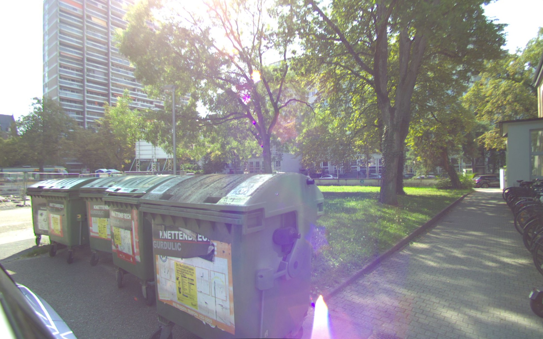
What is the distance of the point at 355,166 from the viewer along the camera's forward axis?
57.5 ft

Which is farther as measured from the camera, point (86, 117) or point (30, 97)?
point (86, 117)

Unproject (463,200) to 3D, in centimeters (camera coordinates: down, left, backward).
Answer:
(149, -937, -1350)

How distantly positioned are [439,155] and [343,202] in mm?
16102

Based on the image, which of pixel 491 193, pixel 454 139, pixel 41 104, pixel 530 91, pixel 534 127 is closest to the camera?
pixel 534 127

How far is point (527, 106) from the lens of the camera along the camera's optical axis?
91.2 feet

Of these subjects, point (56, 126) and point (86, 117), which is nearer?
point (56, 126)

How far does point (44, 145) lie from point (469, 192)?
160 ft

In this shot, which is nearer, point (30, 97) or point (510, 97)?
point (510, 97)

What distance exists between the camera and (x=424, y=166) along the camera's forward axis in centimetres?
2183

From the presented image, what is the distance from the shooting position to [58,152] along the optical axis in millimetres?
38554

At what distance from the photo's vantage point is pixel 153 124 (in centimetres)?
1405

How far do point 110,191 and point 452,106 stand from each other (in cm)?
1951

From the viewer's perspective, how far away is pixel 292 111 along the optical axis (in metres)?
22.9

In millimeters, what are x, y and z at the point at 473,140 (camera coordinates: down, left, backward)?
(-1870, -13970, -19161)

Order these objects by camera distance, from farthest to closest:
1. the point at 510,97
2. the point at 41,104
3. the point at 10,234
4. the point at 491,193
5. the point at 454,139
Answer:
1. the point at 41,104
2. the point at 510,97
3. the point at 454,139
4. the point at 491,193
5. the point at 10,234

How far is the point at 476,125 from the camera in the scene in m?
20.1

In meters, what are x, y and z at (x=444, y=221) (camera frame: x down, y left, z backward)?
(1.54, -5.26, -8.37)

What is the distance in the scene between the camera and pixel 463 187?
2118 cm

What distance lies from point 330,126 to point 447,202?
1104 centimetres

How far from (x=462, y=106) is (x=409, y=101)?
910cm

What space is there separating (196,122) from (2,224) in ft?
33.1

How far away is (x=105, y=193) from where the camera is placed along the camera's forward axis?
3.68m
